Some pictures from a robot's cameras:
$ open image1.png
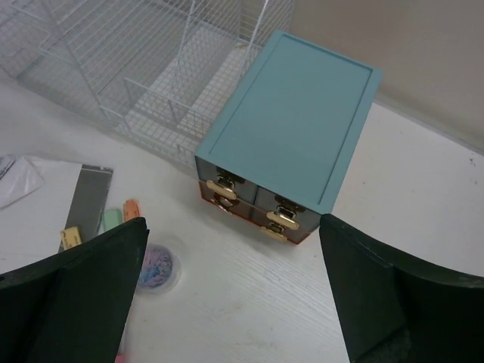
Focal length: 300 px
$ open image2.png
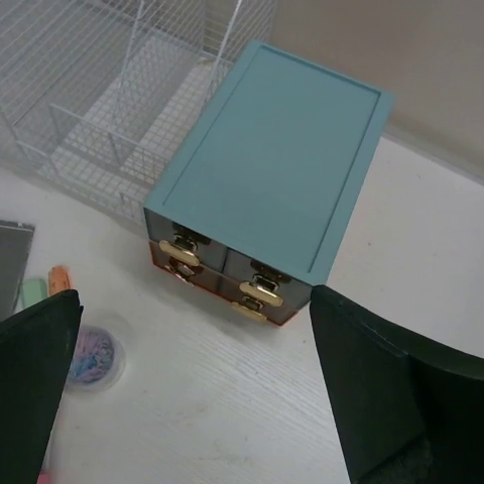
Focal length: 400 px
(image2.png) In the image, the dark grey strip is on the left.
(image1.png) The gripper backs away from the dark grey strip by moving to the right.
